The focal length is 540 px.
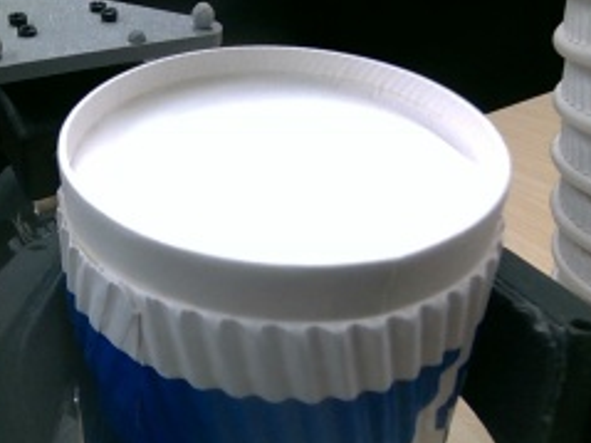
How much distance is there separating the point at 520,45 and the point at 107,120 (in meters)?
1.337

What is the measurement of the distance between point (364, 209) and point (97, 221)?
3.1cm

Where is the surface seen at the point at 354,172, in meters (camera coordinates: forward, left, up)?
(0.072, -0.007, 0.006)

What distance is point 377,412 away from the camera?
66 millimetres

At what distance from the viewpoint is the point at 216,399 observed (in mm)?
62

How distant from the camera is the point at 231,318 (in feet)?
0.187

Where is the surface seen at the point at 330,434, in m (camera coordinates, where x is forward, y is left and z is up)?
(0.064, -0.004, -0.025)

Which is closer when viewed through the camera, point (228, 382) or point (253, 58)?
point (228, 382)

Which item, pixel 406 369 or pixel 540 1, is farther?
pixel 540 1

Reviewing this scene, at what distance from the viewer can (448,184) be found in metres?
0.072

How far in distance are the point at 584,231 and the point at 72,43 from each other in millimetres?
136

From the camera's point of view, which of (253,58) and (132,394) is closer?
(132,394)

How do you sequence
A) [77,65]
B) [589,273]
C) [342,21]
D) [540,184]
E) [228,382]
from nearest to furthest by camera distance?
[228,382], [77,65], [589,273], [540,184], [342,21]

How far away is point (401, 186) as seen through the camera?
0.231ft

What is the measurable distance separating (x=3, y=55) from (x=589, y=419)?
133mm

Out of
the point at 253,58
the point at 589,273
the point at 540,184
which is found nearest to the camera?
the point at 253,58

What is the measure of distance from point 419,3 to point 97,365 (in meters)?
1.229

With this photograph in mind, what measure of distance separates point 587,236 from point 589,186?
0.014 m

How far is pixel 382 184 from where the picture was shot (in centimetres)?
7.1

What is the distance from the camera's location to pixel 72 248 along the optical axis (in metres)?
0.064

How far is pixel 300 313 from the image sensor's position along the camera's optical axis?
5.8 cm

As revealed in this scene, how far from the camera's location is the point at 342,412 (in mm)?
63

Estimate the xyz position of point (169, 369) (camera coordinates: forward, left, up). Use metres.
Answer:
(0.061, 0.015, -0.017)
